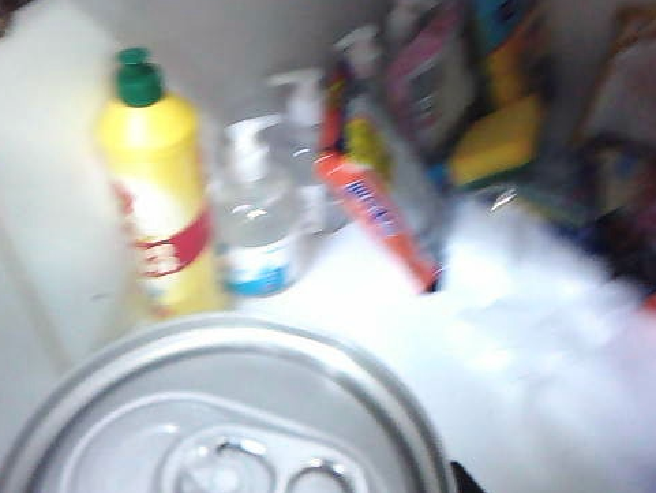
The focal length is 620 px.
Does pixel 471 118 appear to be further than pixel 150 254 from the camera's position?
Yes

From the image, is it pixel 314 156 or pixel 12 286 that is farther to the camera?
pixel 314 156

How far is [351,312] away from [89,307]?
20.0cm

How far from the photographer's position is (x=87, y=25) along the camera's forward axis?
1.132 ft

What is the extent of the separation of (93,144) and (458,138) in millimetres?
357

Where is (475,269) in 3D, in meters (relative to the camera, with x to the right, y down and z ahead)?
(0.123, 0.019, 0.527)

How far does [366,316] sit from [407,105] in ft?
0.634

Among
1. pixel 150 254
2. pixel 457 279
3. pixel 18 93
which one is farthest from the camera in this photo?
pixel 457 279

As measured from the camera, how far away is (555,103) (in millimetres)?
673

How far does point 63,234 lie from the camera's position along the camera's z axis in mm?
391

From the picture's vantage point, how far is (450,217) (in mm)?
557

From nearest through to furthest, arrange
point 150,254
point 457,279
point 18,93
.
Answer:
point 18,93, point 150,254, point 457,279

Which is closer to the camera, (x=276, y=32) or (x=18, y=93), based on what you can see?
(x=18, y=93)

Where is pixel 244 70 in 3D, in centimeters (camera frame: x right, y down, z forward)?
(-6.6, -14.0, 48.5)

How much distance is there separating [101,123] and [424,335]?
281 millimetres

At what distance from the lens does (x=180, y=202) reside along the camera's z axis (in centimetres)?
38.8

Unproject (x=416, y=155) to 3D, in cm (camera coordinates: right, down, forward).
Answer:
(7.6, -7.9, 53.7)

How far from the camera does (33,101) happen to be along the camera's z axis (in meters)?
0.333

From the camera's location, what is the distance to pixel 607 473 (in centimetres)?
39.2

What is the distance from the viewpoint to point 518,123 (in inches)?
22.39

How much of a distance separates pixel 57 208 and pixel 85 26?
111 mm

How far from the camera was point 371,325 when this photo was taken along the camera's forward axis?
0.492 metres

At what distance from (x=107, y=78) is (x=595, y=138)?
45.5 centimetres
